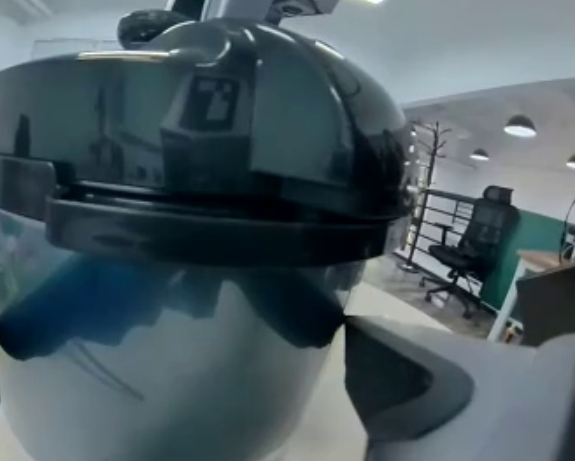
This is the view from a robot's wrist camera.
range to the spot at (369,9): 359 centimetres
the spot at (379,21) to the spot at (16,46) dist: 572 centimetres
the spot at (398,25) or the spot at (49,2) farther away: the spot at (398,25)
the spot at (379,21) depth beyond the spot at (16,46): 182 centimetres
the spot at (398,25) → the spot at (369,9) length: 59 centimetres
